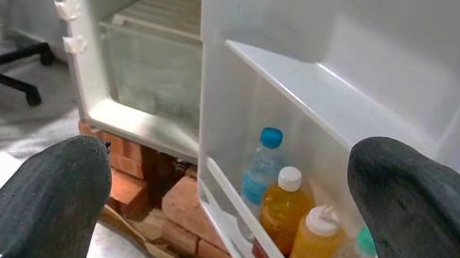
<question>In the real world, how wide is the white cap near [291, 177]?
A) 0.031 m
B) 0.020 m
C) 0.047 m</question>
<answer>A</answer>
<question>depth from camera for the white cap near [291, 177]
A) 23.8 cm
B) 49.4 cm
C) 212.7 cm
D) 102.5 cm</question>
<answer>B</answer>
